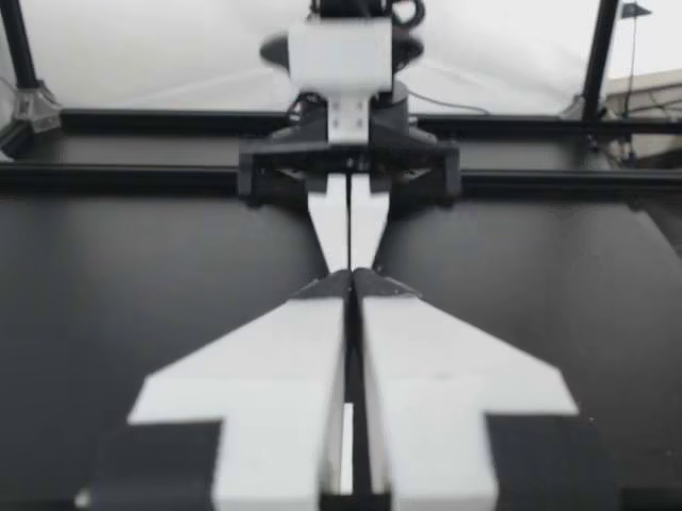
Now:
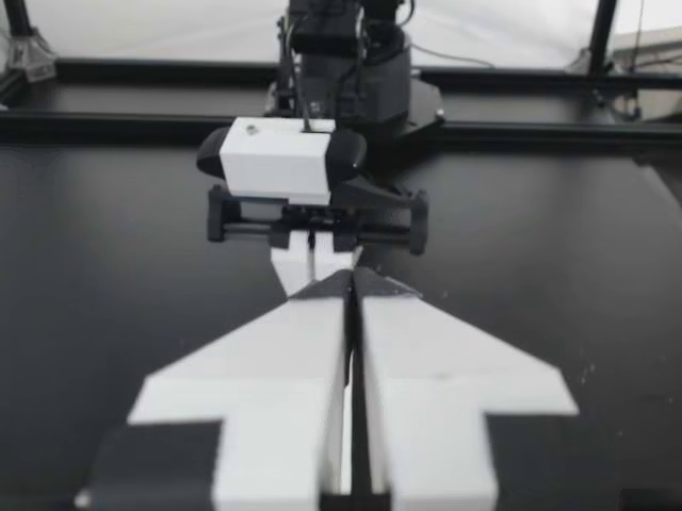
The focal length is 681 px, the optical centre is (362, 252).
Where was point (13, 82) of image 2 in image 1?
[18, 133]
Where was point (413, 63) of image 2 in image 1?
[411, 111]
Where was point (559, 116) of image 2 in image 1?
[554, 162]
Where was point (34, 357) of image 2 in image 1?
[36, 410]
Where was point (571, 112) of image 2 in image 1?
[566, 158]
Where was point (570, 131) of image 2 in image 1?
[564, 177]
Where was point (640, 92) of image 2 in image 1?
[634, 136]
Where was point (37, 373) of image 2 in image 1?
[39, 426]
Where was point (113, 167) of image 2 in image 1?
[116, 217]
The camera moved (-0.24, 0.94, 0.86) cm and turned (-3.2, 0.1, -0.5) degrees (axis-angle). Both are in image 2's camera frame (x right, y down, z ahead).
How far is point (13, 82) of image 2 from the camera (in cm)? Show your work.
In image 1: (18, 133)
Lens distortion: small
Corrected for the turn = (18, 133) rotated by (3.2, -0.1, 0.5) degrees = (14, 90)
Disparity in y = 90 - 82 = 8 px, too small to triangulate
Depth by eye ≈ 84.3 cm
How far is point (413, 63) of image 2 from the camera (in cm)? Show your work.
In image 1: (411, 111)
Lens distortion: small
Corrected for the turn = (411, 111) rotated by (3.2, -0.1, 0.5) degrees = (412, 71)
Disparity in y = 71 - 63 = 8 px, too small to triangulate
Depth by eye ≈ 93.4 cm
